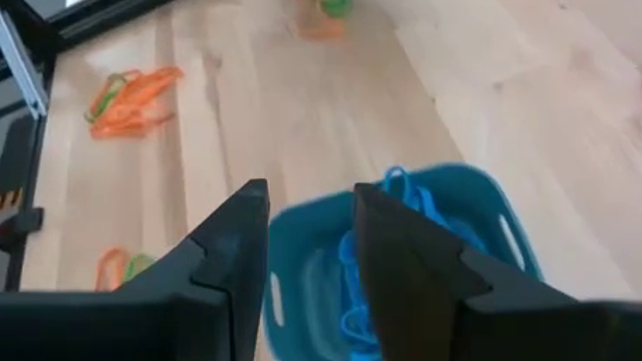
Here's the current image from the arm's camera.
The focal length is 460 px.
fingertip-to-teal basket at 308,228 distance = 217 millimetres
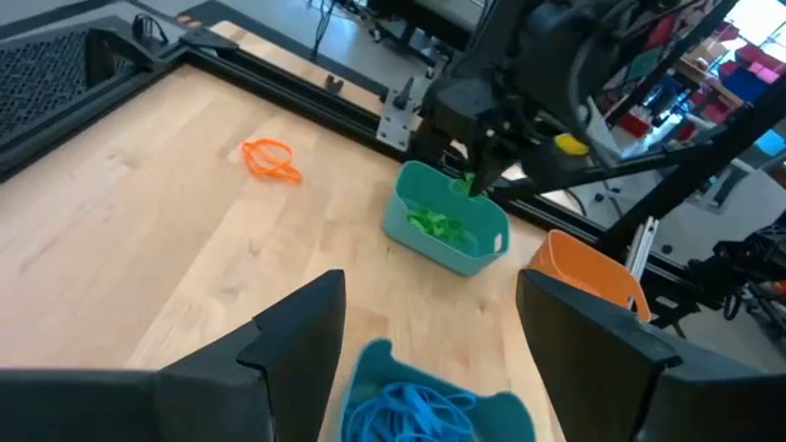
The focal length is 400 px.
fingertip-to-teal basket at 426,189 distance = 430 millimetres
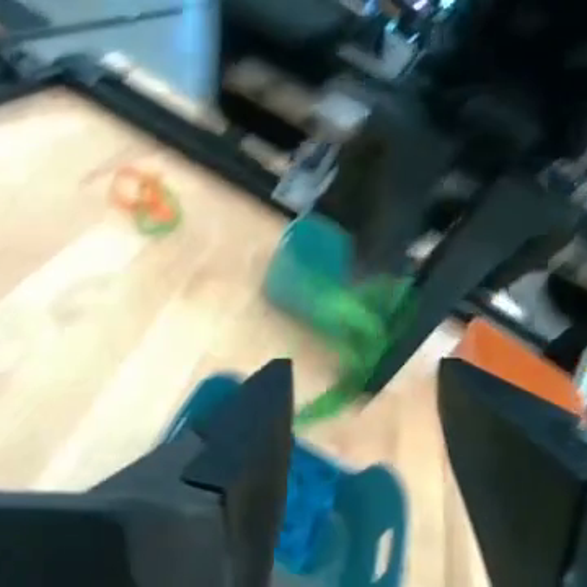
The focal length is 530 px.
fingertip-to-blue basket at 348,506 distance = 287 millimetres
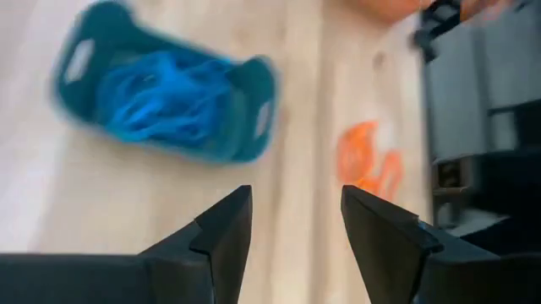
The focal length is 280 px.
fingertip-to-teal basket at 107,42 distance = 212 millimetres
